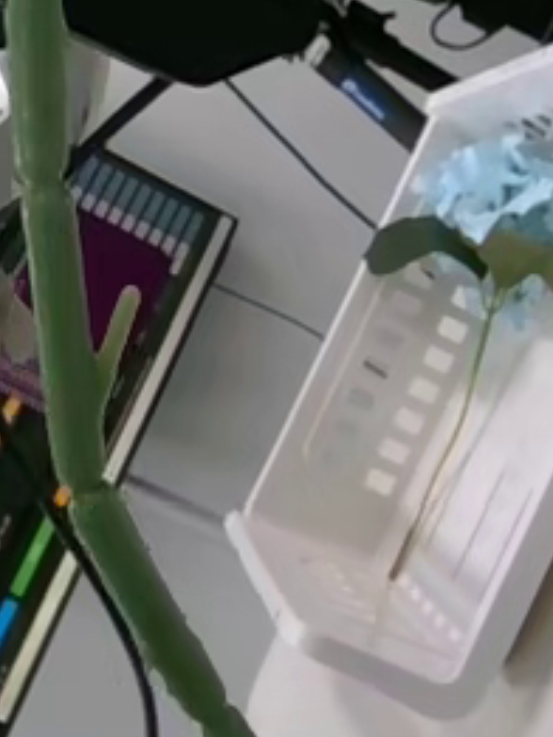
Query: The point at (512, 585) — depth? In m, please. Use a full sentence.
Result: The estimated depth of the point at (512, 585) from the camera is 0.601 meters.
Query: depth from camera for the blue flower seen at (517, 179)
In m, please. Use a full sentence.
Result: From the lens, the blue flower seen at (517, 179) is about 0.709 meters away.
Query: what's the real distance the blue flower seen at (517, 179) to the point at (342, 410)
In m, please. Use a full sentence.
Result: The distance separating the blue flower seen at (517, 179) and the point at (342, 410) is roughly 0.226 meters.
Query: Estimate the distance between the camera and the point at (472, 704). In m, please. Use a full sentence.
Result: The photo places the point at (472, 704) at a depth of 0.603 meters.
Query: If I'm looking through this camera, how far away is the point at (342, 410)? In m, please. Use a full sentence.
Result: From the viewpoint of this photo, the point at (342, 410) is 0.843 meters away.
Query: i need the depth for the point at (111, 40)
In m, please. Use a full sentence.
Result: Looking through the camera, the point at (111, 40) is about 0.167 meters away.
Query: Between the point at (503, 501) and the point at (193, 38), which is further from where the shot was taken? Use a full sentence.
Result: Looking at the point at (193, 38) and the point at (503, 501), the one further back is the point at (503, 501).
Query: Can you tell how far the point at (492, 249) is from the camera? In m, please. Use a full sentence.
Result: The distance between the lens and the point at (492, 249) is 0.702 meters.
